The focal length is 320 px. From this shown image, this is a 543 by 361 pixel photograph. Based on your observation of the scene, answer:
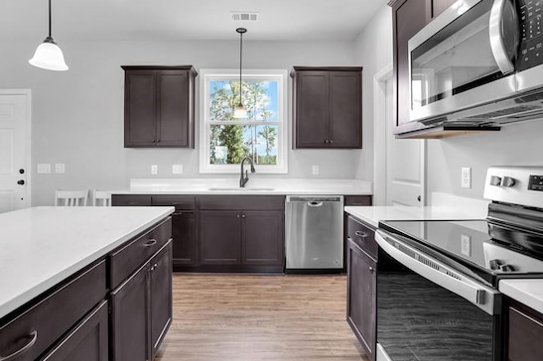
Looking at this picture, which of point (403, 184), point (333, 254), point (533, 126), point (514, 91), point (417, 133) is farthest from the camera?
point (333, 254)

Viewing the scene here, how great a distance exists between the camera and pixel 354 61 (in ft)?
13.4

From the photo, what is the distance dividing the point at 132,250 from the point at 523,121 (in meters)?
1.91

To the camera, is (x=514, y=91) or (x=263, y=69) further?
(x=263, y=69)

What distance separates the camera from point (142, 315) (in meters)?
1.54

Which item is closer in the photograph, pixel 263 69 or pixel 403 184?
pixel 403 184

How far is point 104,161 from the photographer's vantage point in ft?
13.3

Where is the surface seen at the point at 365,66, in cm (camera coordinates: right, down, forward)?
(109, -133, 372)

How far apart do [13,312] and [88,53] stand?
422cm

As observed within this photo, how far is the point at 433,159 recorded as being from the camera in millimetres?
2364

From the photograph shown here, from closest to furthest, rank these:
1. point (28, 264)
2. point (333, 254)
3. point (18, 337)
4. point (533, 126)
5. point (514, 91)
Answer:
point (18, 337)
point (28, 264)
point (514, 91)
point (533, 126)
point (333, 254)

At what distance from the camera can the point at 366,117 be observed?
3726mm

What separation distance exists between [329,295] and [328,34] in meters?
3.01

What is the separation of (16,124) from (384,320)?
478cm

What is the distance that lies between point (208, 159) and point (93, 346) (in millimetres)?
3170

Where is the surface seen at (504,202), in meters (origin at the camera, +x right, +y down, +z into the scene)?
(1.06, 0.10, 1.51)

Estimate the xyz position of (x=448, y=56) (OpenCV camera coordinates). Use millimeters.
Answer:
(788, -560, 1450)

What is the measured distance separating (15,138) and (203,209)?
9.26ft

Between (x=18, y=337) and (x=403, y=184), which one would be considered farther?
(x=403, y=184)

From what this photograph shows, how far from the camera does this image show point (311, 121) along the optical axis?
3.82 m

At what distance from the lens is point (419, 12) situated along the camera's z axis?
1865 millimetres

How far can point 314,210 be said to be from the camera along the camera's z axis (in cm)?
346

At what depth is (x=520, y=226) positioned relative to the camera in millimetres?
1403
